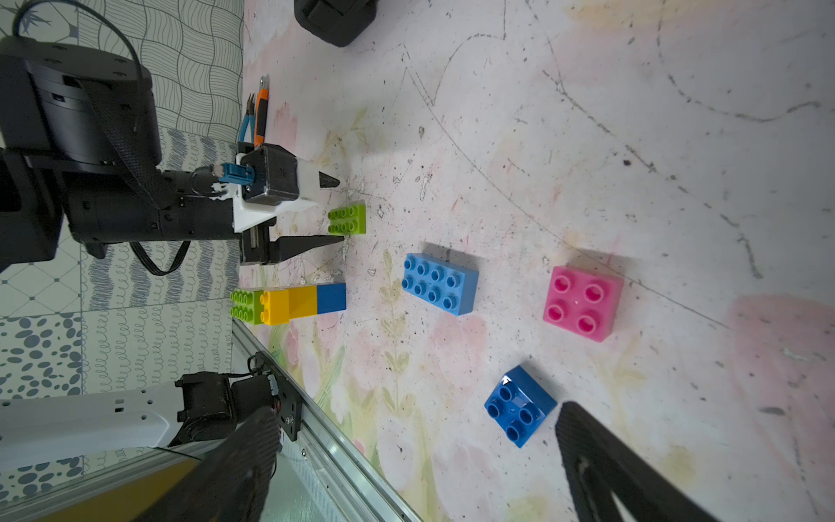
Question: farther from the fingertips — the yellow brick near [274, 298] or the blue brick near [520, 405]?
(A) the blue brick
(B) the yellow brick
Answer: B

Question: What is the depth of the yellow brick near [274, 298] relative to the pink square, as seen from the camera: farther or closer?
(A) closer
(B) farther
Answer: B

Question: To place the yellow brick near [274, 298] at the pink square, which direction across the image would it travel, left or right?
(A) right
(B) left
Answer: A

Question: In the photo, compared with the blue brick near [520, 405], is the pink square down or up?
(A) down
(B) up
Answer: B

